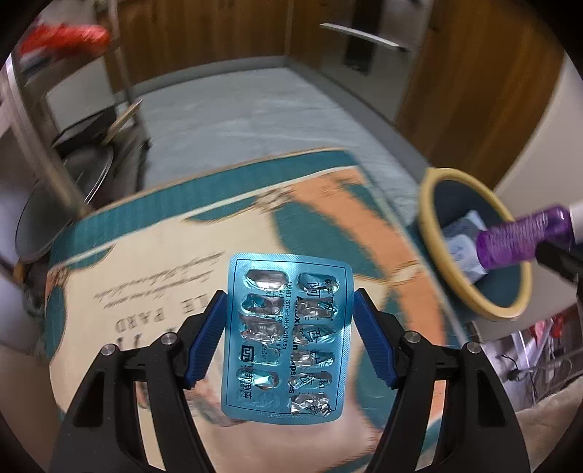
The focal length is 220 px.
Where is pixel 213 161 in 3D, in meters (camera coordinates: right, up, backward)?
(-0.238, 0.242, -0.645)

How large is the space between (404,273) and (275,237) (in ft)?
0.487

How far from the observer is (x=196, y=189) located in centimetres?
26.6

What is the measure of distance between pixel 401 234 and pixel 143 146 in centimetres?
87.5

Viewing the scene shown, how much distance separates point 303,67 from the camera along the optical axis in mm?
1062

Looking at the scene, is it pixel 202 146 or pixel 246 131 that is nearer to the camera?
pixel 202 146

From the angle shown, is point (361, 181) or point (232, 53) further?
point (232, 53)

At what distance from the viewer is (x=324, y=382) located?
0.322 ft

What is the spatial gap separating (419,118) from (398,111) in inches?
3.80

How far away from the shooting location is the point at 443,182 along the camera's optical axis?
0.292 m

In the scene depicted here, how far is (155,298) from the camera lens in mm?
193

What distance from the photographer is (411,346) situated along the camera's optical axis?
67mm

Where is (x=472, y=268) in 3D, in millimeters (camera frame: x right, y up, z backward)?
(356, -58, -326)

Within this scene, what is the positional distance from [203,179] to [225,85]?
110.9 cm

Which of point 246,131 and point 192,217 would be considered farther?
point 246,131

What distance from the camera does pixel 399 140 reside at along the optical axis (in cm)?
66.2

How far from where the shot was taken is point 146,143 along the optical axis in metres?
0.661

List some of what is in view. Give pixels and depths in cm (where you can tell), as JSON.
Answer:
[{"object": "bin", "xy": [430, 225], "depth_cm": 22.5}, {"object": "patterned rug", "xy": [153, 291], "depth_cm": 19.6}, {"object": "used blue pill blister pack", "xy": [285, 338], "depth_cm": 10.4}, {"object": "bottle", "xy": [525, 236]}]
